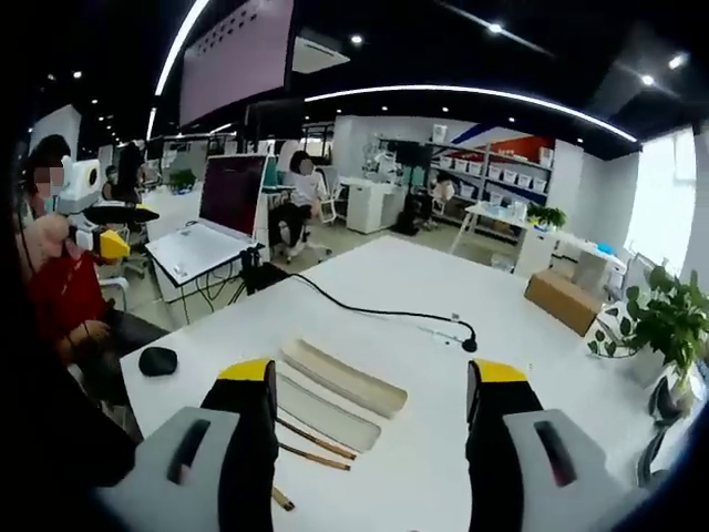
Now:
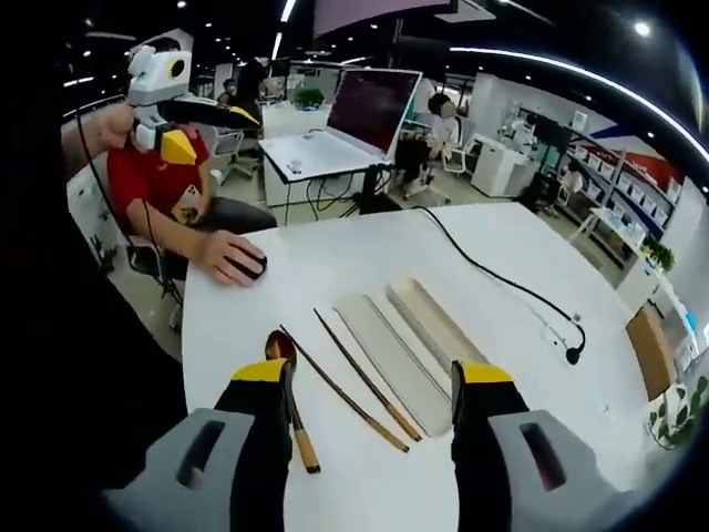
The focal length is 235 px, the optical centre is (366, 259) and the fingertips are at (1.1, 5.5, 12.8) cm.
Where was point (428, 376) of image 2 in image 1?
[338, 410]
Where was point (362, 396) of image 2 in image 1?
[294, 440]
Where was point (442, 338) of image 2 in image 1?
[337, 378]
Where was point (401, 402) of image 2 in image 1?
[326, 435]
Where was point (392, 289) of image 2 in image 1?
[285, 354]
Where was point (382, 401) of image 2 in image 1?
[311, 439]
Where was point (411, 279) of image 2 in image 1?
[298, 340]
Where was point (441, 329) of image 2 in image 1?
[334, 371]
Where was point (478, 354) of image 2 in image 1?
[374, 379]
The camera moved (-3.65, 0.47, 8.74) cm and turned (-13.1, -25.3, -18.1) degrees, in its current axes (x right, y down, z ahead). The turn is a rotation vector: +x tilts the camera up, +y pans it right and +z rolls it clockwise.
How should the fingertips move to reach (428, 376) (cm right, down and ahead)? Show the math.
Same point in image 1: (338, 410)
Lens distortion: too large to triangulate
Depth ≈ 27.6 cm
Right of the camera ≈ 8.1 cm
Down from the camera ≈ 15.5 cm
Offset = (right, down, depth) - fingertips = (8.1, 15.5, 27.6) - (1.1, 5.5, 12.8) = (7.0, 10.0, 14.8) cm
Is that point where the fingertips would close? no
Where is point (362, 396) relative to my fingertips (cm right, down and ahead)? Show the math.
Same point in image 1: (294, 440)
Lens distortion: too large to triangulate
Depth ≈ 24.8 cm
Right of the camera ≈ -0.5 cm
Down from the camera ≈ 16.5 cm
Offset = (right, down, depth) - fingertips = (-0.5, 16.5, 24.8) - (1.1, 5.5, 12.8) = (-1.6, 11.0, 12.0) cm
Is that point where the fingertips would close? no
